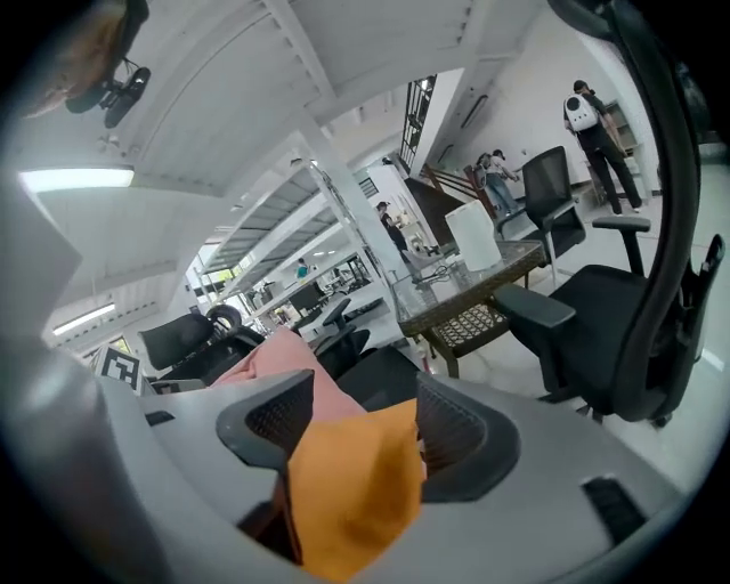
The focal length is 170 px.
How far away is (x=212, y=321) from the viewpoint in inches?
24.50

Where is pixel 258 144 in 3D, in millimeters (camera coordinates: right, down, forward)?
(-1334, -1770, 1566)

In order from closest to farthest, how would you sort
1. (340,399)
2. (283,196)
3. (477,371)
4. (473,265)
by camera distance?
1. (340,399)
2. (473,265)
3. (477,371)
4. (283,196)

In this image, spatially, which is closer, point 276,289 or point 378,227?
point 378,227

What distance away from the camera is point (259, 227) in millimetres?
1713

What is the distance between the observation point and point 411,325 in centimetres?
55.8

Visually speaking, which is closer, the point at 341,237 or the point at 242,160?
the point at 242,160

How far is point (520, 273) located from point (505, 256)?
11.0 centimetres

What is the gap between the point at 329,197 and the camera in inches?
48.88

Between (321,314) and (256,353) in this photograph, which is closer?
(256,353)

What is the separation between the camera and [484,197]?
9.795 ft

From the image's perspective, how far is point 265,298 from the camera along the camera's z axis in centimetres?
165.5

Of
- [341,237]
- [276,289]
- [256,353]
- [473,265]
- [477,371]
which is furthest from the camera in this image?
[341,237]

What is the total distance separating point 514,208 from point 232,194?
4576 millimetres

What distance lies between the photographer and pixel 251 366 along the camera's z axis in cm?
30.9

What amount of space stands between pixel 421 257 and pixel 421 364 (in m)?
0.884

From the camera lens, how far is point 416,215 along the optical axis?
3395 millimetres

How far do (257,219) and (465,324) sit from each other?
6.548 feet

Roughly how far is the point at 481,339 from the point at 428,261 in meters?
0.787

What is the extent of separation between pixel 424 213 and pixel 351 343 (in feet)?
10.836

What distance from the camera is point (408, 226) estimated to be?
11.546 ft

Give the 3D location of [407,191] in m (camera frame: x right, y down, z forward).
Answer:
(0.868, -1.957, 3.219)

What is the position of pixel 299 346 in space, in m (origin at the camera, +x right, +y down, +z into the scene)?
(-0.126, 0.114, 0.305)
